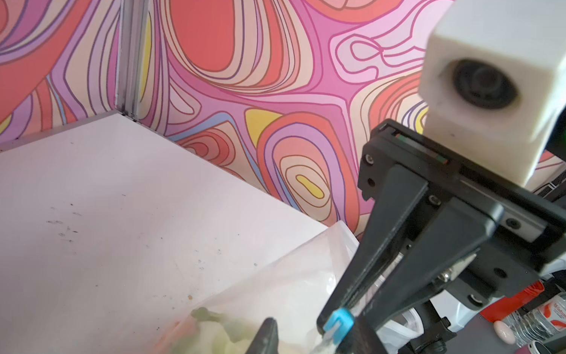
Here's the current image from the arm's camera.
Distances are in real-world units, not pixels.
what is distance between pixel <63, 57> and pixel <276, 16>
Roughly 0.418 meters.
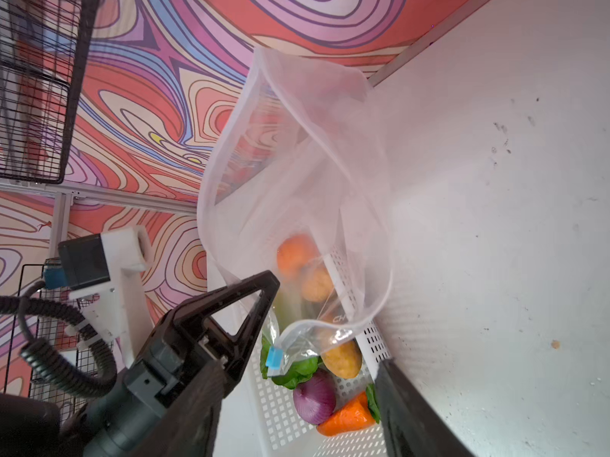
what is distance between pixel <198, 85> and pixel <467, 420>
Roughly 0.611 meters.
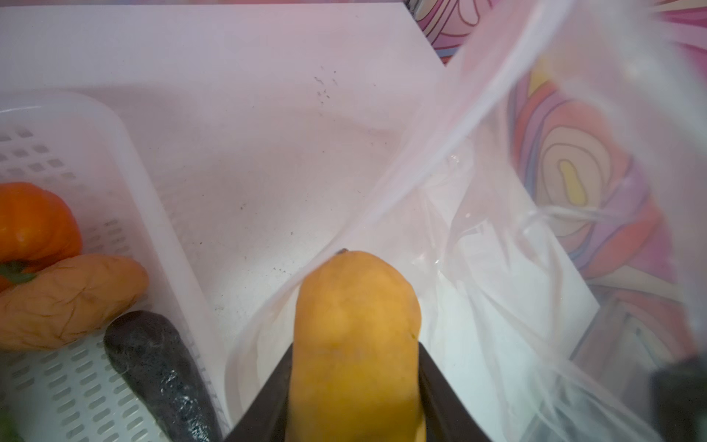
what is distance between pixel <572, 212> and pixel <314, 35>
Roughly 0.575 meters.
